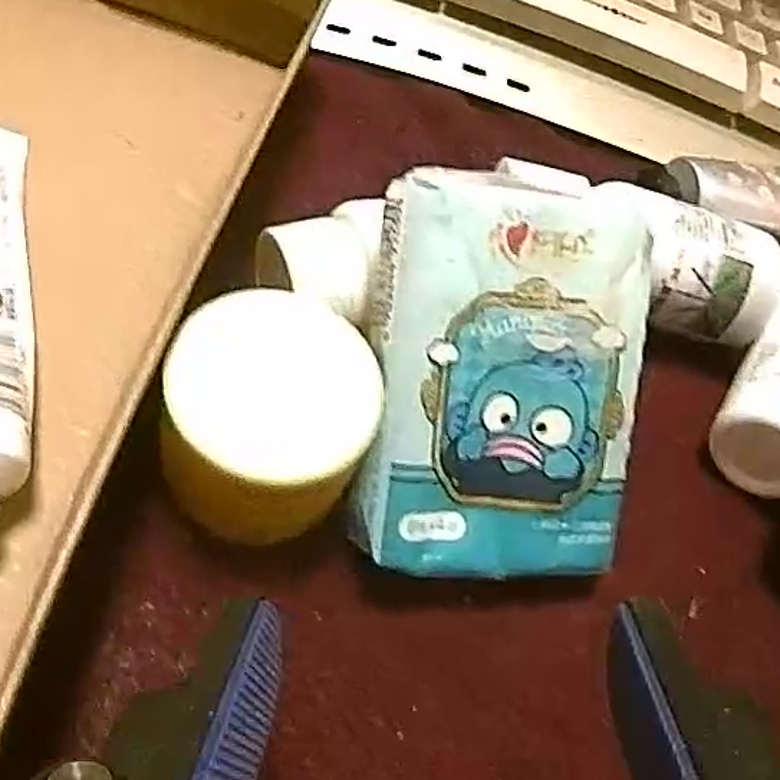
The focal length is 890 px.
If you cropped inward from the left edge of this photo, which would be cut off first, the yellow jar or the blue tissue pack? the yellow jar
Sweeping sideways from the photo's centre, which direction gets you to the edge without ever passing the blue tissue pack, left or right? left
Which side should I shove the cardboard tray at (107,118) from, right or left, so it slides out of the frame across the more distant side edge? left
